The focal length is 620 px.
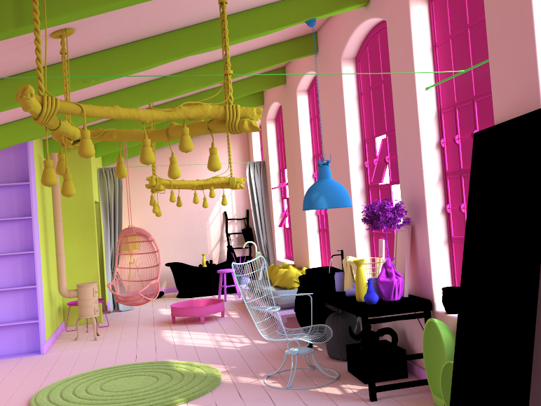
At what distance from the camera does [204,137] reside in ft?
47.5

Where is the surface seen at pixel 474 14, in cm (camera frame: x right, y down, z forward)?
(165, -152, 497)

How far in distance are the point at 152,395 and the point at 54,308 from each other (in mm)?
4383

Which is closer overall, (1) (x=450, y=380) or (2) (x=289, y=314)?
(1) (x=450, y=380)

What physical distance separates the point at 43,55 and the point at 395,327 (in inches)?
172

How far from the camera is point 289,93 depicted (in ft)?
33.9

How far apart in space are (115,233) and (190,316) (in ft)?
10.3

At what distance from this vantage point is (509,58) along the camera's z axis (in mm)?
4176

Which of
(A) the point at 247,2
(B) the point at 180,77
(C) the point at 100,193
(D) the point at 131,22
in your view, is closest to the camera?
(D) the point at 131,22

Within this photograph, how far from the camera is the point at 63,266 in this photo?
367 inches

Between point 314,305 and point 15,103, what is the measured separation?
162 inches

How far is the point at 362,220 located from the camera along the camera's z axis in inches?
227

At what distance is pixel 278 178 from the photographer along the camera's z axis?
12.5 meters

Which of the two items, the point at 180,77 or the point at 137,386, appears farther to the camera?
the point at 180,77

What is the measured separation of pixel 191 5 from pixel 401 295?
10.7ft

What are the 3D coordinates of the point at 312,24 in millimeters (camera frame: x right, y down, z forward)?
(444, -1864, 6464)

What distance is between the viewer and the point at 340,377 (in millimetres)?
6249

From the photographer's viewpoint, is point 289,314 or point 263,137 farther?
point 263,137

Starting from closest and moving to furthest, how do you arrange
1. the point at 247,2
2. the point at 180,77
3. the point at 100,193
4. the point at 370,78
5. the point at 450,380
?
the point at 450,380
the point at 247,2
the point at 370,78
the point at 180,77
the point at 100,193

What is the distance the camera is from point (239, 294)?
12462 mm

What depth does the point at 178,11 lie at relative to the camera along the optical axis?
559 centimetres

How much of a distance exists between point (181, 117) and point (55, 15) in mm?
1015

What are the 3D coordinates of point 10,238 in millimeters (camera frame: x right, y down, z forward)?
(-3603, 493, 8683)
